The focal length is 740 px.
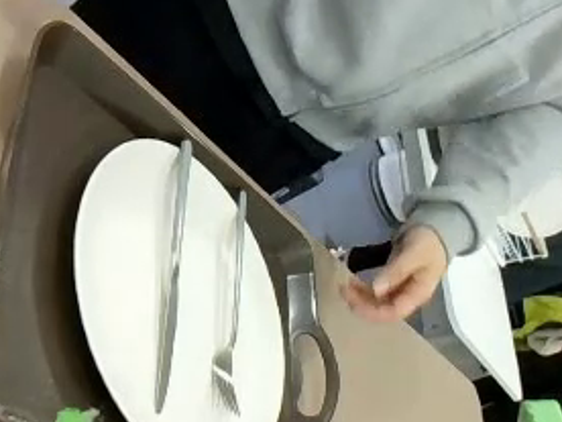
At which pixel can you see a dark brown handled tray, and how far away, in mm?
(29,249), 438 mm

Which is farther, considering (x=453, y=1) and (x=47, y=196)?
(x=453, y=1)

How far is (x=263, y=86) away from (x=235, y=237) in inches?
8.20

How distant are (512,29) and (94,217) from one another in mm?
437

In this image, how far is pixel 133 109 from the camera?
56.0 cm

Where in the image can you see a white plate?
(190, 308)

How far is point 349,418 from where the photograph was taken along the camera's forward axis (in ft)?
2.56

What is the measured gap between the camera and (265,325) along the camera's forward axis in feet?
2.08

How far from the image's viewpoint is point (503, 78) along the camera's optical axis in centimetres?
71.4

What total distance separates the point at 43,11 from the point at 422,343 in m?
0.77

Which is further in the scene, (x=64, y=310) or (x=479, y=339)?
(x=479, y=339)

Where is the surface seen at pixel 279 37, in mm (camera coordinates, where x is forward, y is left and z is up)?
(735, 1, 175)

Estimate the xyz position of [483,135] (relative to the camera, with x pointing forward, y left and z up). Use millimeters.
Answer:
(788, -222, 83)

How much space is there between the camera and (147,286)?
1.676ft

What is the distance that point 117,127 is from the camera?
1.829 ft

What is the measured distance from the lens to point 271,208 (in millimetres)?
701

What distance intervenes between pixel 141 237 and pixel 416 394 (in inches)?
23.66

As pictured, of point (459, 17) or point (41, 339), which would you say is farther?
point (459, 17)

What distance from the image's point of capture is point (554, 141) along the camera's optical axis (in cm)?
77.5
